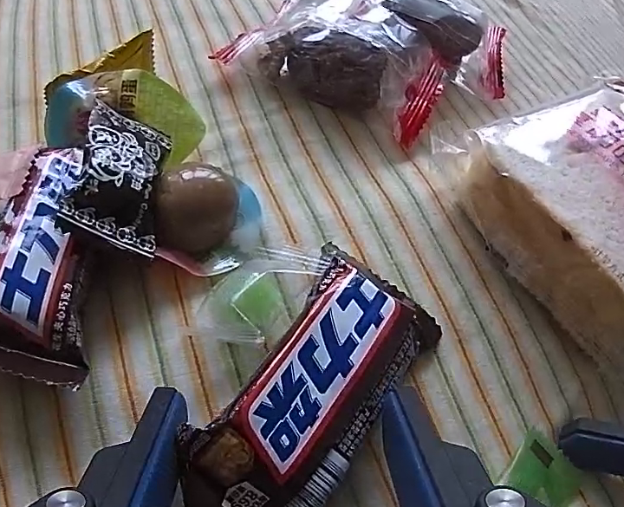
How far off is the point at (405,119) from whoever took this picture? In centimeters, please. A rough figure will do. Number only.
19

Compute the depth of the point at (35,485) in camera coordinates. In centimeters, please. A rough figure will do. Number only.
11

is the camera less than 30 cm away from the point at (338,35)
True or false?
true

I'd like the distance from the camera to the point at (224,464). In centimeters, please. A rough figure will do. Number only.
10

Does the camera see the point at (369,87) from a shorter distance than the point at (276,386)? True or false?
false

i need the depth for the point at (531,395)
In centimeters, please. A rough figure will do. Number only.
15

